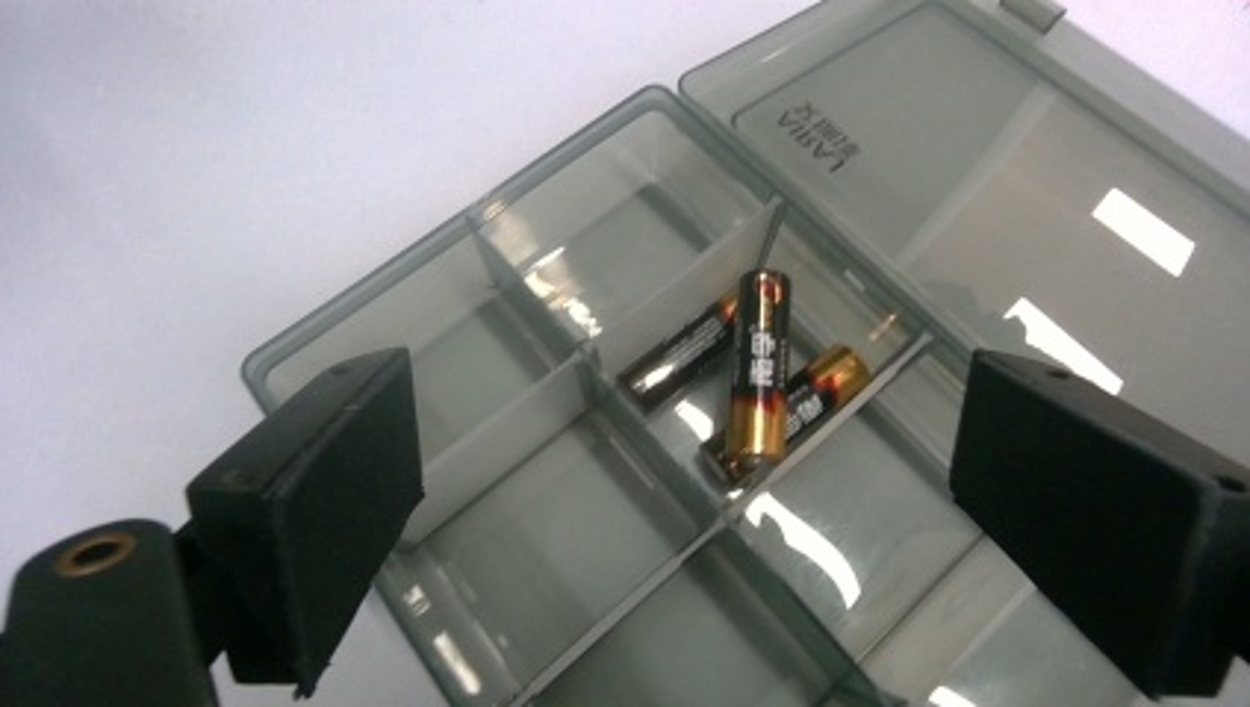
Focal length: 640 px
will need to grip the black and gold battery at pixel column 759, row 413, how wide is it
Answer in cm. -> 1.2 centimetres
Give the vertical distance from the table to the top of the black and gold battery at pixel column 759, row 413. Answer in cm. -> 3.1 centimetres
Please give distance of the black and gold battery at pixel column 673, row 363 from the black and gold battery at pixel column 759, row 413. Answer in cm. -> 3.1 centimetres
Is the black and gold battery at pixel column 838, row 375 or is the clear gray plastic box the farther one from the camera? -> the clear gray plastic box
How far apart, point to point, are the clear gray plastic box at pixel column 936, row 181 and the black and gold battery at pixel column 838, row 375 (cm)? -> 8.3 centimetres
